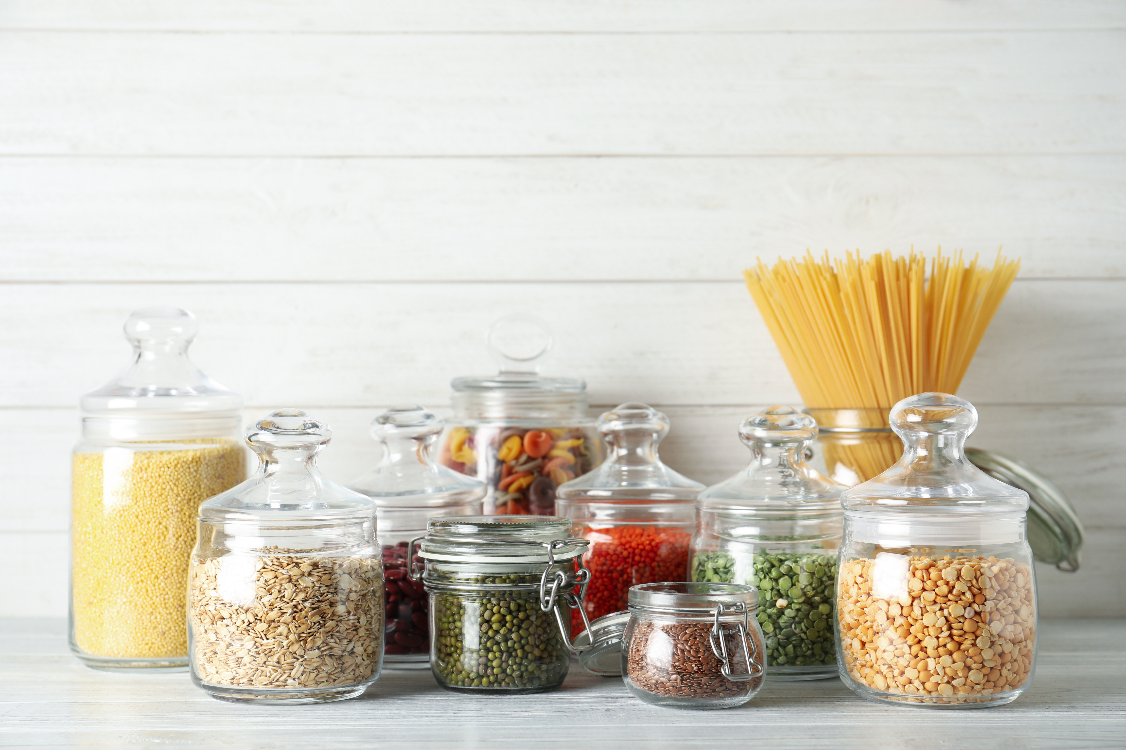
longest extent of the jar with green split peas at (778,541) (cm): 15.5
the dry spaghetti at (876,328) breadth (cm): 13.9
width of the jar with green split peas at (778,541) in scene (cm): 8.5
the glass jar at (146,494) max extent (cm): 21.4
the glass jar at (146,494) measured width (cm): 9.8
